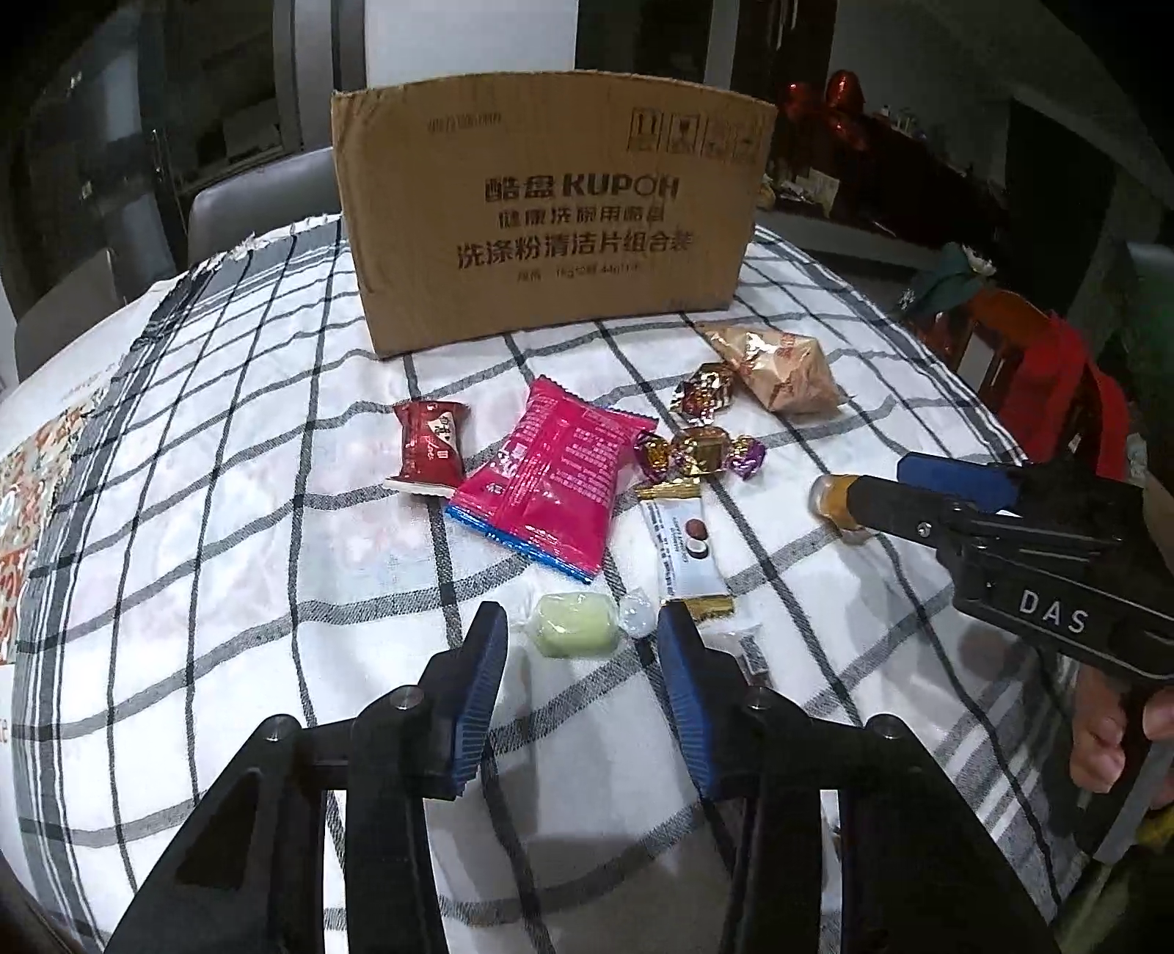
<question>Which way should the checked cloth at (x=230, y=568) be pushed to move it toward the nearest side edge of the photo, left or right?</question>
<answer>left</answer>
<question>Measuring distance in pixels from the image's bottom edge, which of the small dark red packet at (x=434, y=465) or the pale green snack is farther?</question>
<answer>the small dark red packet</answer>
